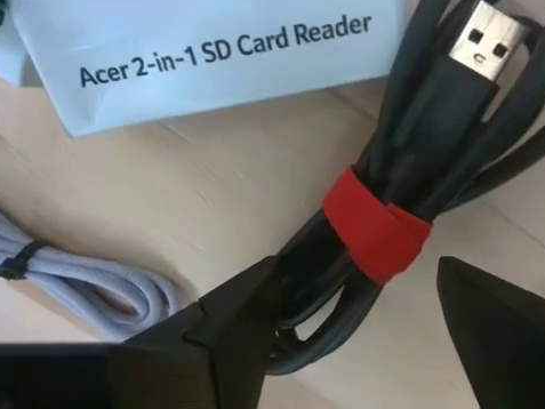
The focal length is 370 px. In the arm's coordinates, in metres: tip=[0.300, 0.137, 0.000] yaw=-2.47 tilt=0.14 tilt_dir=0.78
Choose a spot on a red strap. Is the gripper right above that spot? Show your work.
Red strap: pixel (376, 226)
Going straight down, the gripper lands at: (361, 269)
Error right in the image ≈ 0.003 m
Error up in the image ≈ 0.020 m
Image right, in the arm's axes = (cos(yaw), sin(yaw)) = (cos(-2.47), sin(-2.47)) = (-0.783, -0.622)
Image up, in the arm's axes = (-sin(yaw), cos(yaw)) = (0.622, -0.783)
Move = error right × image right + error up × image up = 0.003 × (-0.783, -0.622) + 0.020 × (0.622, -0.783) = (0.010, -0.018) m
Goal = tip + move = (0.300, 0.137) + (0.010, -0.018) = (0.310, 0.119) m
Length of the move = √(0.010² + (-0.018)²) = 0.021 m
Lined up (within 0.02 m)? 0.021 ≥ 0.02, so no
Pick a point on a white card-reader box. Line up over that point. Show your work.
White card-reader box: pixel (206, 49)
Going straight down, the gripper lands at: (361, 269)
Error right in the image ≈ -0.036 m
Error up in the image ≈ 0.059 m
Image right, in the arm's axes = (cos(yaw), sin(yaw)) = (cos(-2.47), sin(-2.47)) = (-0.783, -0.622)
Image up, in the arm's axes = (-sin(yaw), cos(yaw)) = (0.622, -0.783)
Move = error right × image right + error up × image up = -0.036 × (-0.783, -0.622) + 0.059 × (0.622, -0.783) = (0.065, -0.024) m
Goal = tip + move = (0.300, 0.137) + (0.065, -0.024) = (0.365, 0.113) m
Length of the move = √(0.065² + (-0.024)²) = 0.069 m
Lined up before the move (within 0.02 m)? 0.069 ≥ 0.02, so no
